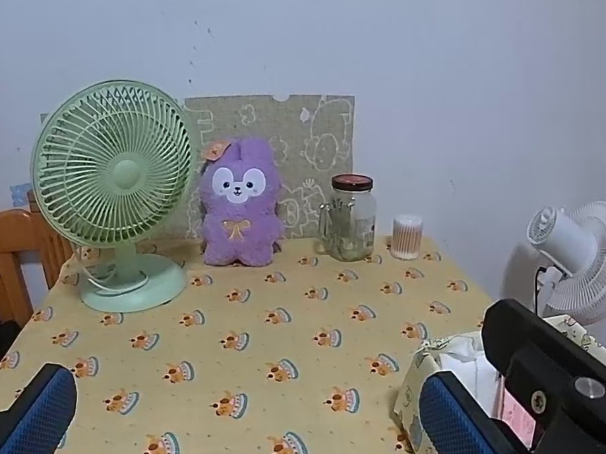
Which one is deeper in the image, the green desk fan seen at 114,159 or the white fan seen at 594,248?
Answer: white fan
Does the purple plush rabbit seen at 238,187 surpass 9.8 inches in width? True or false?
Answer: false
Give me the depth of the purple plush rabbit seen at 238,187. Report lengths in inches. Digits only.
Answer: 27.4
